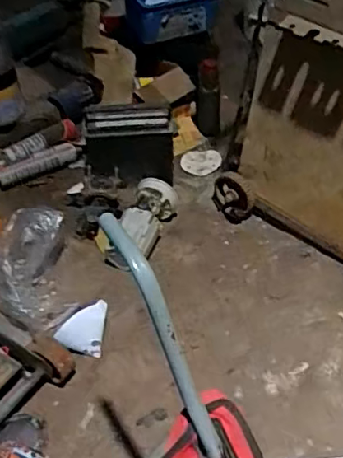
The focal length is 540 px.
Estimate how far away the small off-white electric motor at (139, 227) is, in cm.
135.2
